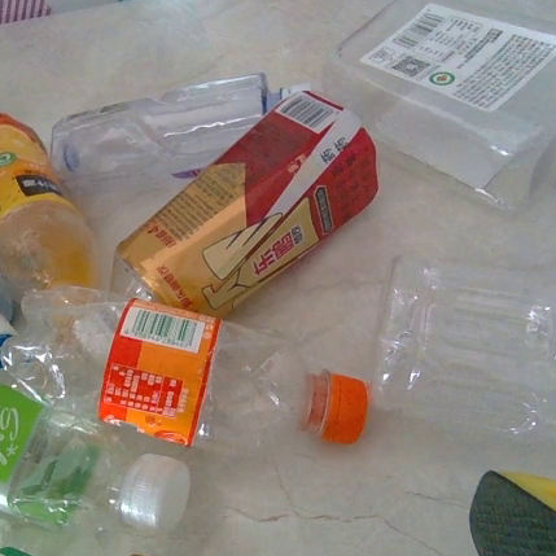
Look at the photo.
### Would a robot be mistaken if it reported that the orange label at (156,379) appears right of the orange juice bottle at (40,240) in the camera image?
No.

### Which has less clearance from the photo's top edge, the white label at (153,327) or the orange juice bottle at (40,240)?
The orange juice bottle.

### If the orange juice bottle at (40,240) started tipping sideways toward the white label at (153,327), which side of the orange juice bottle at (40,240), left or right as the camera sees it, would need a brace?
Right.

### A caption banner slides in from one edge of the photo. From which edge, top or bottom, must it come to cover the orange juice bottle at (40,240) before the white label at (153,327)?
Top.

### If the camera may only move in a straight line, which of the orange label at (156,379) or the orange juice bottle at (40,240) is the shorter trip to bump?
The orange label.

